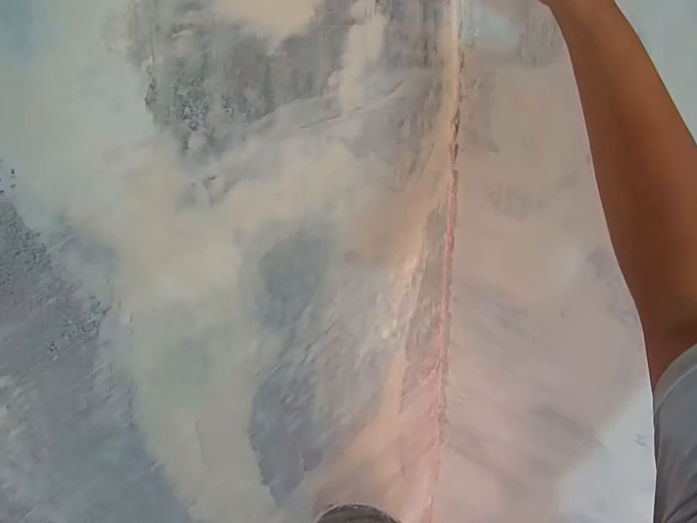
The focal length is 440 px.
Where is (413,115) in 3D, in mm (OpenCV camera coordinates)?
(66, -152, 435)

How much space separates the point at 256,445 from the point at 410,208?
1.039ft

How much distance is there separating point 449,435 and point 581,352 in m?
0.44

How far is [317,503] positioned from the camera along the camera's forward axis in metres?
0.60

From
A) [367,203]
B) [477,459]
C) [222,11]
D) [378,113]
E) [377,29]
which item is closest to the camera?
[222,11]

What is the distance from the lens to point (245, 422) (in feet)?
1.34

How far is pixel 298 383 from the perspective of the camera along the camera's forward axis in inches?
18.13

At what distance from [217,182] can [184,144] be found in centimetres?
4.1

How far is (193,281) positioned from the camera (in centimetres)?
30.4

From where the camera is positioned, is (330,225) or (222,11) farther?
(330,225)

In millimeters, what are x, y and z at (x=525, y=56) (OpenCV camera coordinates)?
(178, -214, 391)

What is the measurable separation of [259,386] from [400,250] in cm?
22.7

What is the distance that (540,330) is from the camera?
1.834 feet

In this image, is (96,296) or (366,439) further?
(366,439)

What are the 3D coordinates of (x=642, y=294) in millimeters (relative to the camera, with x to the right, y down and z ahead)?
(209, 23, 261)

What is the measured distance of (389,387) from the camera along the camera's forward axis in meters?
0.64

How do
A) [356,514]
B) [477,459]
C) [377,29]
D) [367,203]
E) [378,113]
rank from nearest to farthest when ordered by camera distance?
[377,29]
[378,113]
[367,203]
[356,514]
[477,459]

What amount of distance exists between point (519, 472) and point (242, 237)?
0.74 meters

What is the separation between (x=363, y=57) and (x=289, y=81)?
84 millimetres

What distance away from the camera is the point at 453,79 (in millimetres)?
457

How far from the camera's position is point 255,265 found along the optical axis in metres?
0.35

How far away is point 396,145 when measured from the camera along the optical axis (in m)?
0.43

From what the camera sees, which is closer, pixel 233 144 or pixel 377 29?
pixel 233 144
